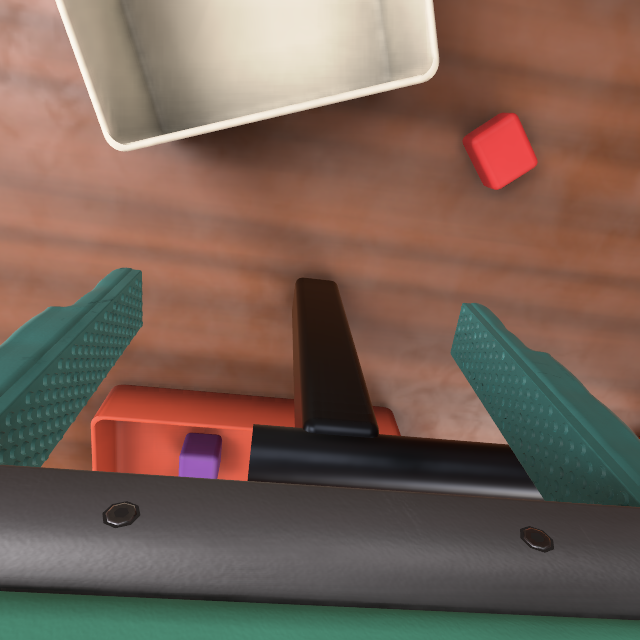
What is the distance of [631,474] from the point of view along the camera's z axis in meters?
0.109

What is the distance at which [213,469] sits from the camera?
0.446m

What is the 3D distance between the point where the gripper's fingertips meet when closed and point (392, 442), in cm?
7.3

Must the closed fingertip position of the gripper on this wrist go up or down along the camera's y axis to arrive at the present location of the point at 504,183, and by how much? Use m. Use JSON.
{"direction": "up", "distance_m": 0.100}

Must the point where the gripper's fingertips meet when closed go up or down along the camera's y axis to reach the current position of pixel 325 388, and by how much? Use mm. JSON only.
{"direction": "down", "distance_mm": 37}

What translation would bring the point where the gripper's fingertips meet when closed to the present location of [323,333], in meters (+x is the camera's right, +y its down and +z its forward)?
(0.009, 0.011, 0.110)

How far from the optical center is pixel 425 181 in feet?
1.322

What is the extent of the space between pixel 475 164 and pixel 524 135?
3.9cm

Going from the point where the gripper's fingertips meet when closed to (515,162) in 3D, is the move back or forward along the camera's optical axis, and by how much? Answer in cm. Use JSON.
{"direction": "forward", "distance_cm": 16.6}

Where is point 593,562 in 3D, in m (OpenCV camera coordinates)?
(0.038, 0.034, 0.070)

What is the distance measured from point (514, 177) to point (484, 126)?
0.144 feet

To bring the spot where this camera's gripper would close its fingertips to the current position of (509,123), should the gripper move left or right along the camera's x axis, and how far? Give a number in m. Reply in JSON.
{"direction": "right", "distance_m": 0.143}

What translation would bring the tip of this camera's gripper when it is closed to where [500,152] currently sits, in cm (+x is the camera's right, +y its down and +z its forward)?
(13.9, -12.0, 16.3)

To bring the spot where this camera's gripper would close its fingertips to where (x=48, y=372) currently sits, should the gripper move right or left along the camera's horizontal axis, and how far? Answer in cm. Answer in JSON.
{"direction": "left", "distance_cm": 5.9}

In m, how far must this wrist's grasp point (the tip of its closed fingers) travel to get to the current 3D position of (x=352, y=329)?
0.243

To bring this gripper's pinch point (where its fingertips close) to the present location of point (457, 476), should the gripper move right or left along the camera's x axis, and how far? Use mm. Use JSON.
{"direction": "right", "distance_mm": 68}

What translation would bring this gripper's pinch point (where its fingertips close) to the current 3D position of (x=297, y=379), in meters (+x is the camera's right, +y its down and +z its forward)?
(-0.006, 0.036, 0.079)

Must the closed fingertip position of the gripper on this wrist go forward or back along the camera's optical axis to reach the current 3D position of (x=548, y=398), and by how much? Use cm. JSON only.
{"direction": "back", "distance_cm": 6.9}

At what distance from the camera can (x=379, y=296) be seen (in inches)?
17.24
